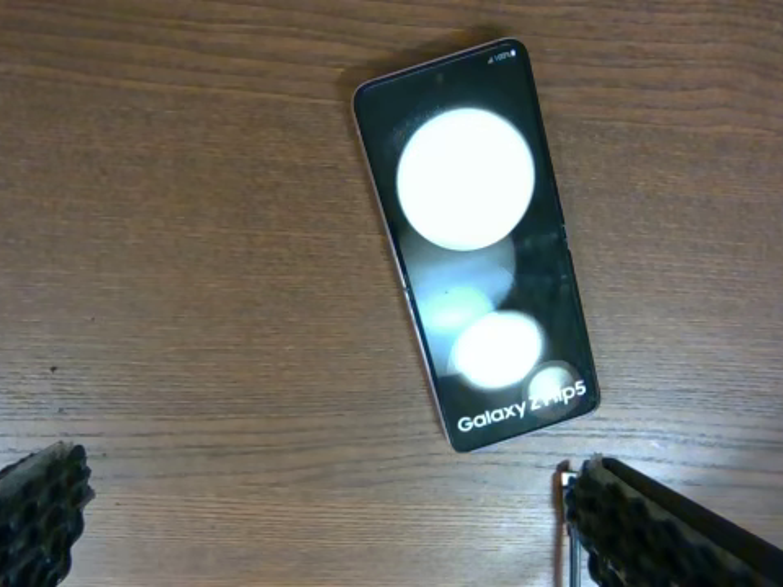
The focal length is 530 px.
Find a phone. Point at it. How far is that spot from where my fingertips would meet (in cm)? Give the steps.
Where the fingertips would meet: pixel (336, 482), depth ≈ 9.5 cm
Phone: pixel (447, 114), depth ≈ 20.6 cm
Forward = object depth - fingertip depth = 20.6 - 9.5 = 11.1 cm
Right of the fingertips ≈ 4.2 cm
Down from the fingertips ≈ -10.4 cm
Total distance = √(forward² + right² + down²) = √(11.1² + 4.2² + (-10.4)²) = 15.8 cm
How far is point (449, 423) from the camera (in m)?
0.24
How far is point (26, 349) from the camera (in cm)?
22.6
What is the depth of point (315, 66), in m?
0.21
